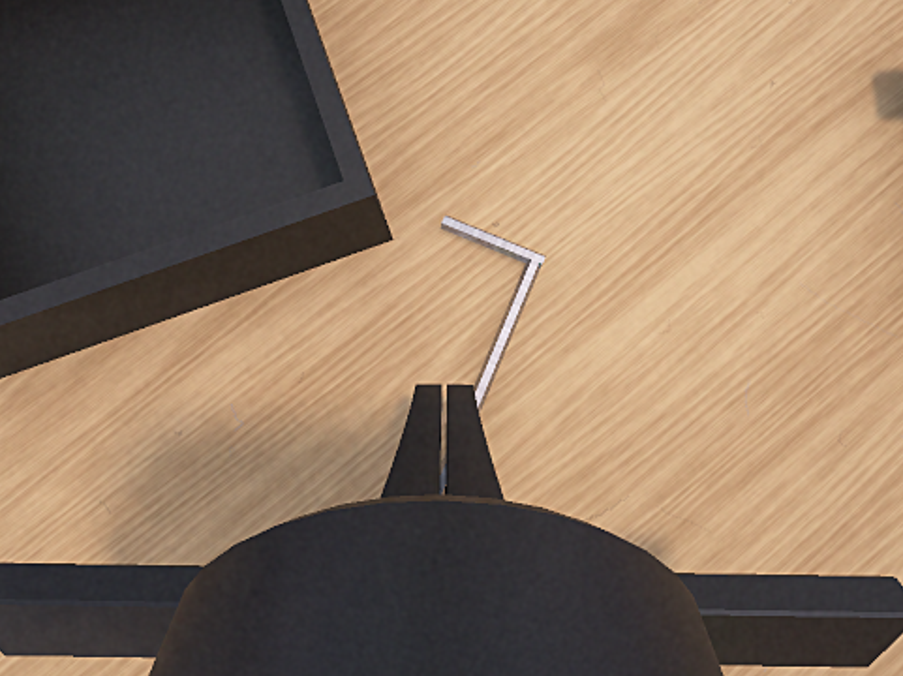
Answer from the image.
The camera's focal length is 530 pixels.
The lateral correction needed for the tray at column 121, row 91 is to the left.
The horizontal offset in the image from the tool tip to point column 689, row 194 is 3 inches right.
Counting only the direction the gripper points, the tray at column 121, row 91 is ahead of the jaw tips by 3 inches.
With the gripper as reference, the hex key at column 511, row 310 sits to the right.
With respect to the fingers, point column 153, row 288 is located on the left.
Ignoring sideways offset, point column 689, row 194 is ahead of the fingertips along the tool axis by 2 inches.
